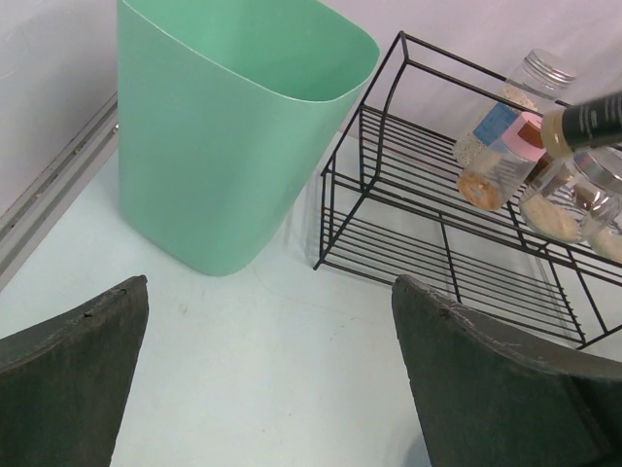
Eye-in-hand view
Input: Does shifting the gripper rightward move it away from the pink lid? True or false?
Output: false
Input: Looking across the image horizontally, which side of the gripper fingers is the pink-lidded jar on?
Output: right
